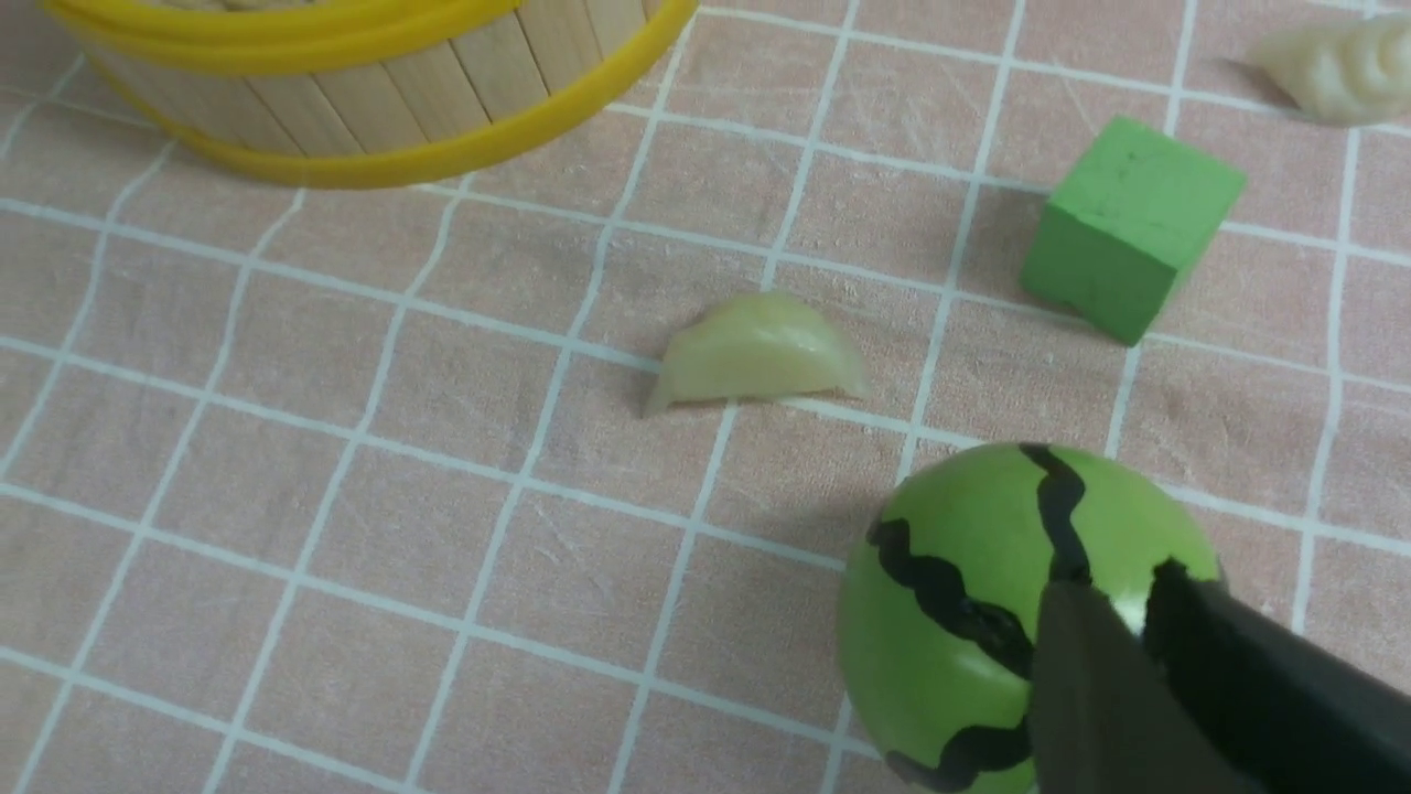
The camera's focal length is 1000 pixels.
From the camera's view, compared with the toy watermelon, is the dumpling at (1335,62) right or left?

Right

Taking the dumpling as the reference, is the toy watermelon closer or farther from the camera's point of view?

Closer

Is the green cube at (1139,205) narrow enough to fit in the gripper, which opens to 6.5 cm? True or false?

True

relative to the green cube at (1139,205), is the toy watermelon down or up in the photo

Down

